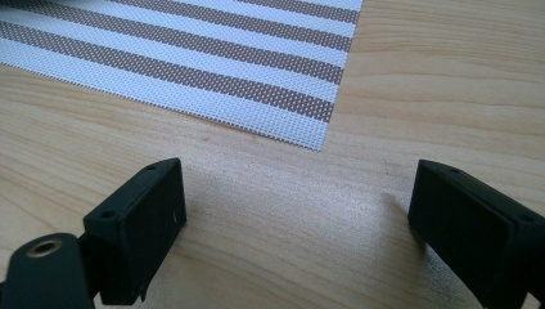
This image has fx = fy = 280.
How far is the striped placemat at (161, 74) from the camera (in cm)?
13.5
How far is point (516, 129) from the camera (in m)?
0.120
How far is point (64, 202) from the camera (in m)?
0.103
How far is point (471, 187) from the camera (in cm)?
6.7
